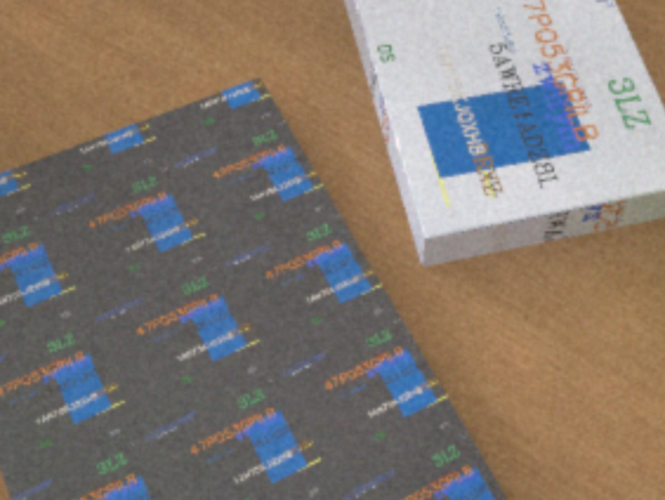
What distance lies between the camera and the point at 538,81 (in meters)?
0.503

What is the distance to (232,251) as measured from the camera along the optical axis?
1.561ft

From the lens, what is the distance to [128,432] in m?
0.439

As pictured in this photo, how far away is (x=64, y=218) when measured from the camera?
0.485 m

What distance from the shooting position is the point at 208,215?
0.484 m

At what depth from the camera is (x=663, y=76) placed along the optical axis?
0.534m

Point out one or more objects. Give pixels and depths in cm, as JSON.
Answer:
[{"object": "box", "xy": [505, 81], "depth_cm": 50.4}, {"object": "book", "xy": [201, 390], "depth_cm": 44.7}]

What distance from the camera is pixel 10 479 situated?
0.432 m

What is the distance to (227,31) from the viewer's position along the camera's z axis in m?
0.549
